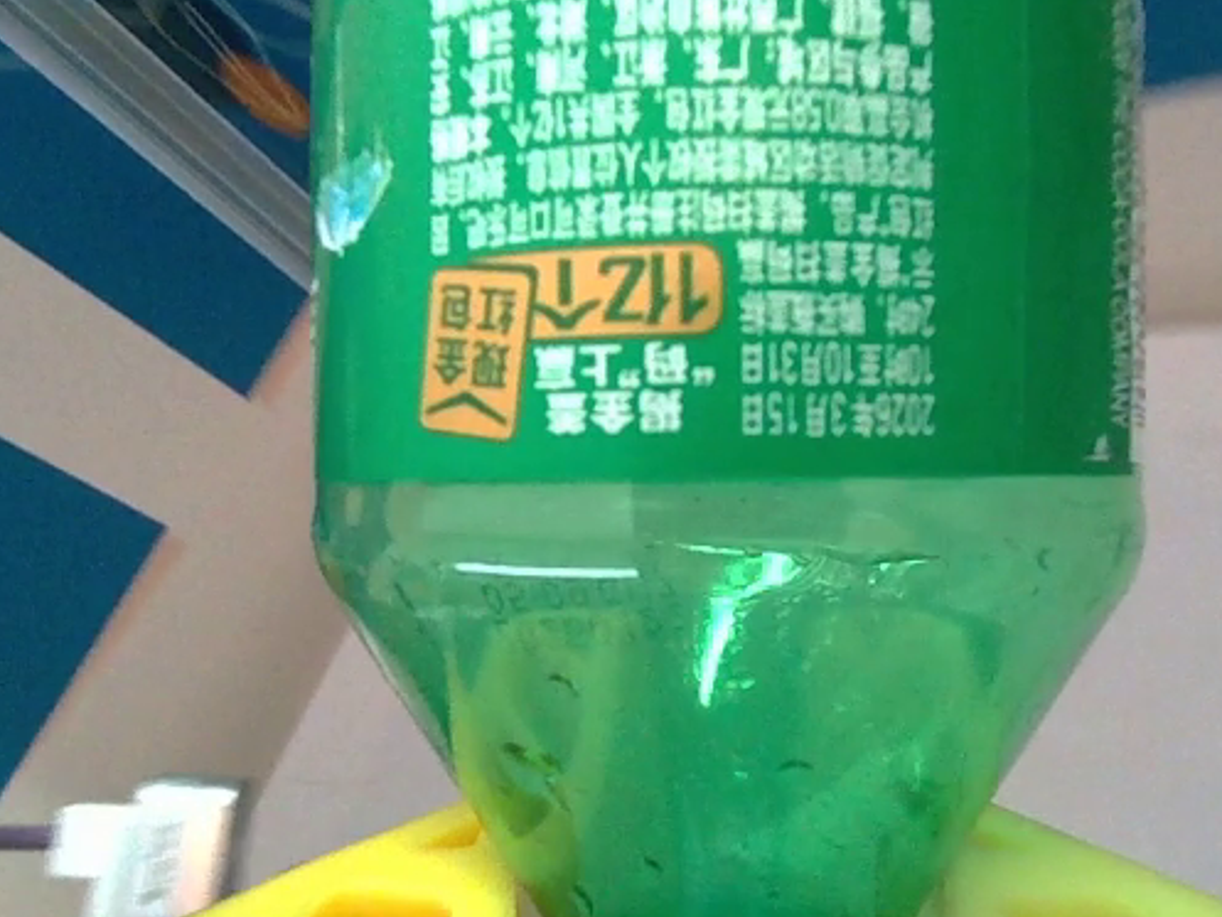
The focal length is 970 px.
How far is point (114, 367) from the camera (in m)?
0.63
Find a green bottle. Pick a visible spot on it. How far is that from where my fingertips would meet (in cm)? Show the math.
Where the fingertips would meet: at (732, 842), depth ≈ 9.4 cm
Green bottle: at (731, 522), depth ≈ 5.6 cm
Forward = object depth - fingertip depth = 5.6 - 9.4 = -3.8 cm
Right of the fingertips ≈ -0.1 cm
Down from the fingertips ≈ -3.2 cm
Distance = √(forward² + right² + down²) = √((-3.8)² + (-0.1)² + (-3.2)²) = 5.0 cm
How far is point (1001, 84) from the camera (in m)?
0.06
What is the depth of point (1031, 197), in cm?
6.2
